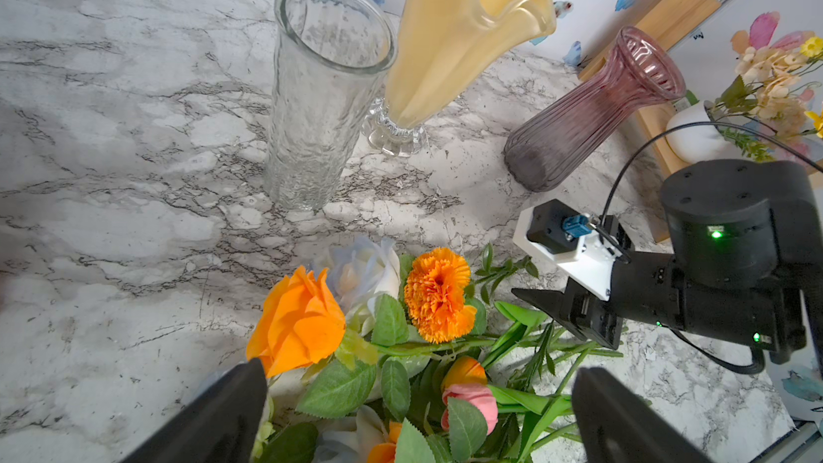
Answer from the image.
Of the orange rose and the yellow vase near column 458, row 23, the shallower in depth is the orange rose.
From the image, the width of the orange rose is estimated at 6 centimeters.
Measured from the camera, the purple vase near column 592, row 110 is 39 centimeters away.
